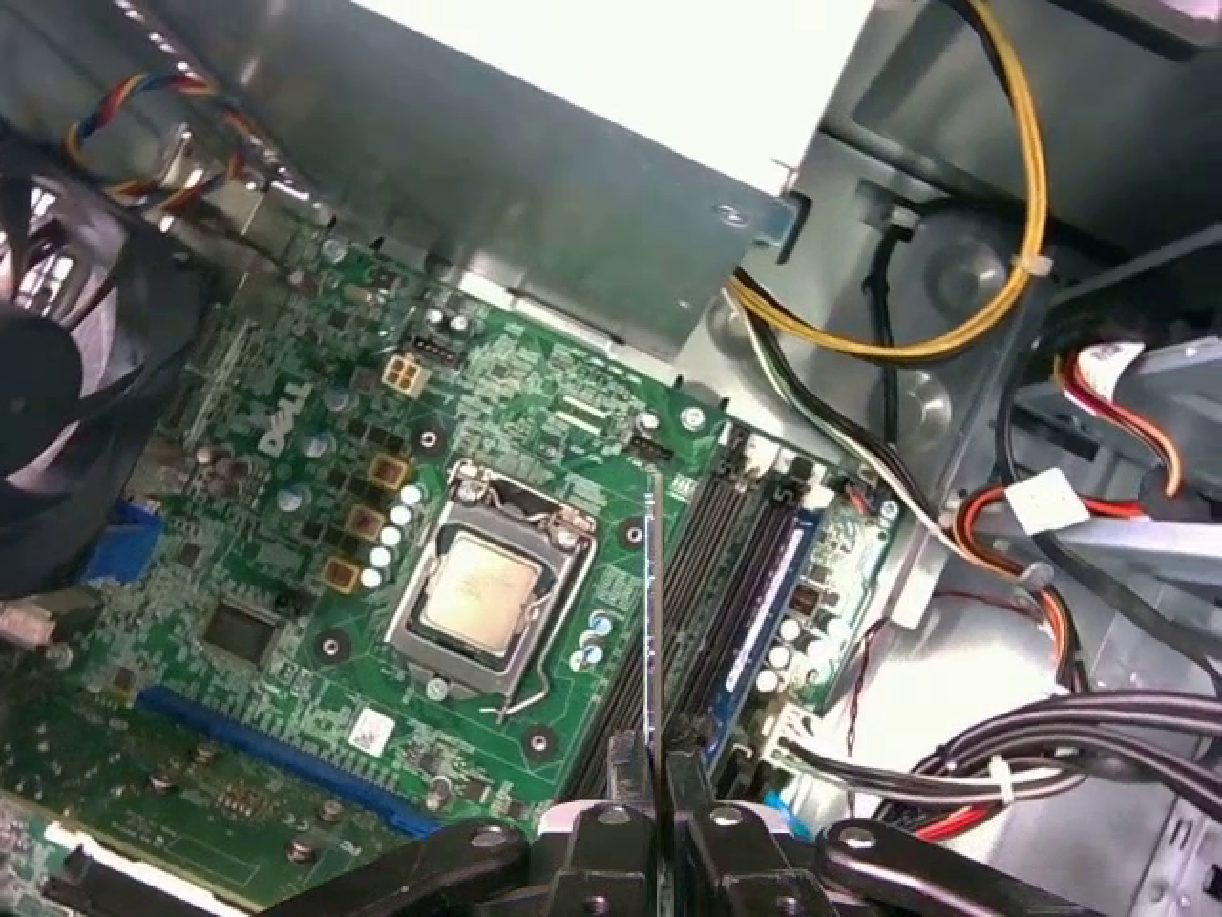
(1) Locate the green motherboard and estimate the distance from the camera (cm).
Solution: <287, 518>, 24.8 centimetres
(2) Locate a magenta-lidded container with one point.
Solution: I can't spot any magenta-lidded container.
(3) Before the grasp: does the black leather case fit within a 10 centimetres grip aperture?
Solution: The camera can't see the black leather case from here.
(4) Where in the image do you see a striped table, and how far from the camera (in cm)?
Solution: I can't find the striped table in this picture.
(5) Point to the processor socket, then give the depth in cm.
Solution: <478, 595>, 24.3 centimetres
